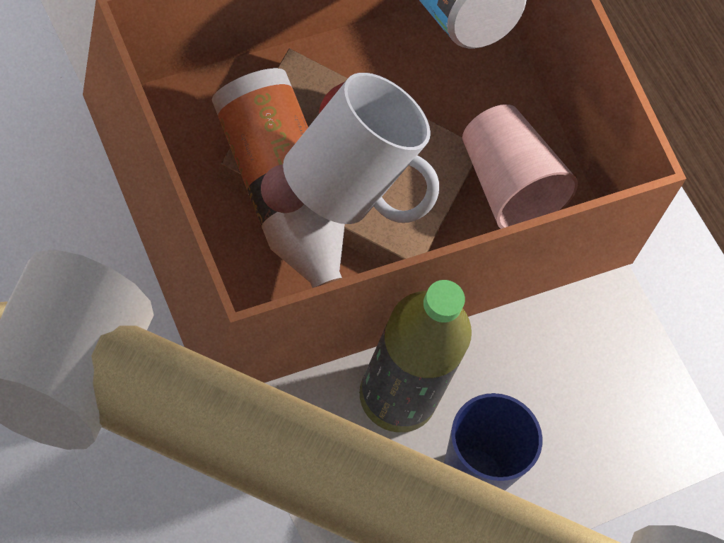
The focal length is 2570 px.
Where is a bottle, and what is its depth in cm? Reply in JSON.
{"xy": [416, 358], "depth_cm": 200.9}
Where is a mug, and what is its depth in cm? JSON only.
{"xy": [361, 153], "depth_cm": 202.6}
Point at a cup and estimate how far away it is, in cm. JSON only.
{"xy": [494, 440], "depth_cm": 212.4}
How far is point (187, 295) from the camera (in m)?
2.082
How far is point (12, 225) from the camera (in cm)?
216.4
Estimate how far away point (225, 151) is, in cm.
222.1
